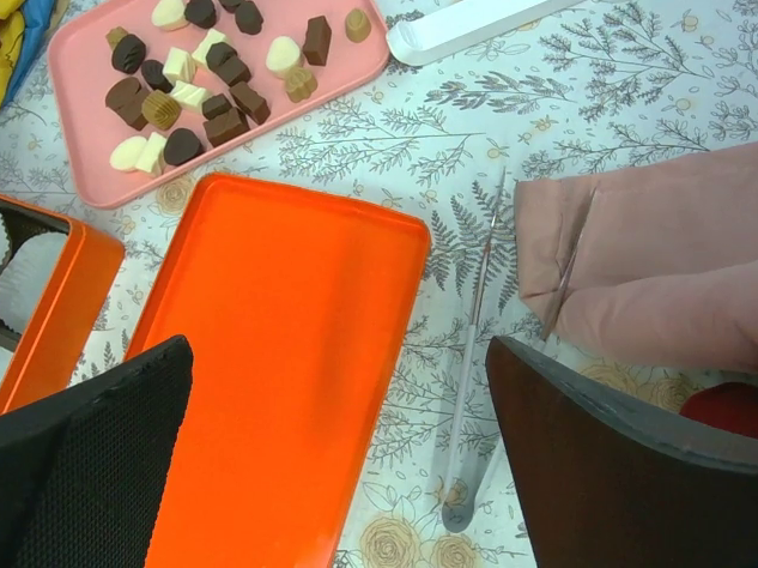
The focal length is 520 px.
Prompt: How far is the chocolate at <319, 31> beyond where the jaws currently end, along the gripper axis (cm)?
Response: 36.0 centimeters

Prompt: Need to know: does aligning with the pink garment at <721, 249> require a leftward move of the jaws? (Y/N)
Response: N

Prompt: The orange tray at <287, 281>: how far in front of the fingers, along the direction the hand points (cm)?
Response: 18.1 centimeters

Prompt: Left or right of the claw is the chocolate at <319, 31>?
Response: Left

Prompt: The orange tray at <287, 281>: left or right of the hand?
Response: Left

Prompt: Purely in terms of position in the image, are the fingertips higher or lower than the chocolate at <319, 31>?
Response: Lower

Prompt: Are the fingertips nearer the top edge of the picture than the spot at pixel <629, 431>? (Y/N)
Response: Y

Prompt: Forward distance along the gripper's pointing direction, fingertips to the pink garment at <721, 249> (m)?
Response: 0.148 meters

